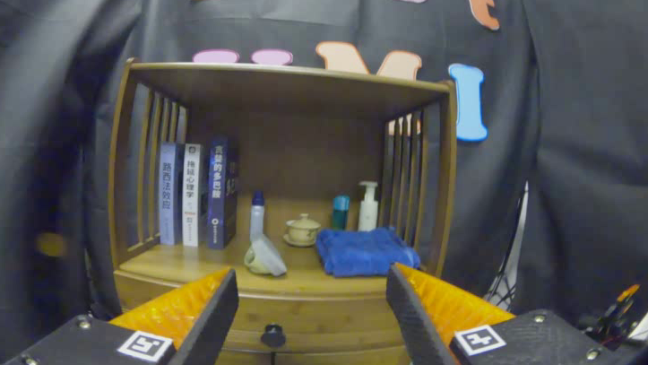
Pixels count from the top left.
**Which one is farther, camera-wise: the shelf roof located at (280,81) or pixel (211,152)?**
Farther: pixel (211,152)

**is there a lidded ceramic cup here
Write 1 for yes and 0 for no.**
1

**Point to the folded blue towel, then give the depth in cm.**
(365,251), 52cm

